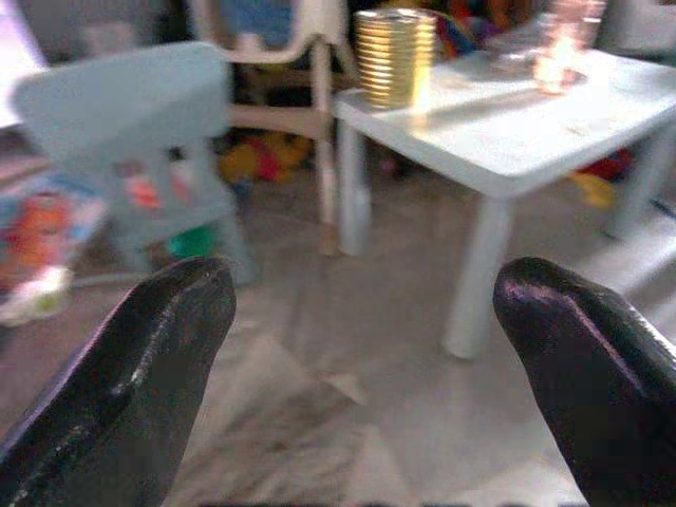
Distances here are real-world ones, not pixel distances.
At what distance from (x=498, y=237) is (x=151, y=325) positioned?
2.508ft

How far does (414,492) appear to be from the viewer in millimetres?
774

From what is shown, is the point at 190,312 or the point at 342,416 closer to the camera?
the point at 190,312

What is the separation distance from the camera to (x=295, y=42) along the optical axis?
1.104 metres

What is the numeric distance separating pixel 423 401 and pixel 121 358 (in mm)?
896

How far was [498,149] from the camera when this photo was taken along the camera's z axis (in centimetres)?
76.6

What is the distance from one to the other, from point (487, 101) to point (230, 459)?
0.897 m

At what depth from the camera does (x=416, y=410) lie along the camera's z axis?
2.865 feet

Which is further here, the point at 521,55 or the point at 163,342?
the point at 521,55

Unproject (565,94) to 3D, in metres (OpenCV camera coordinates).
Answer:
(0.488, -0.345, 0.931)

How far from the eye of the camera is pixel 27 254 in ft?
3.095

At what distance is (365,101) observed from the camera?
37.13 inches

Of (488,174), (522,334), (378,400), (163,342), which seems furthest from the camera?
(378,400)

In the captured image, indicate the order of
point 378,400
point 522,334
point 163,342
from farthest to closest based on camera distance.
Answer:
point 378,400
point 522,334
point 163,342

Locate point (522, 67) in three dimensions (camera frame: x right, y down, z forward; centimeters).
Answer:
(44.0, -45.1, 103.9)

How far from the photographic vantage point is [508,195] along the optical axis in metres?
0.705

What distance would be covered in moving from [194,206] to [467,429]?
74.1 cm

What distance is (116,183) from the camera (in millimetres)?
843

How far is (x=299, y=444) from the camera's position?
842mm

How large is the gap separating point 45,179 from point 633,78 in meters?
1.371

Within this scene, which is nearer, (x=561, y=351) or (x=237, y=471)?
(x=561, y=351)

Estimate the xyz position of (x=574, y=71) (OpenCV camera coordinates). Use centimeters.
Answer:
(49.4, -38.6, 90.8)

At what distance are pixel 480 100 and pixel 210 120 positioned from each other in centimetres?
56.8
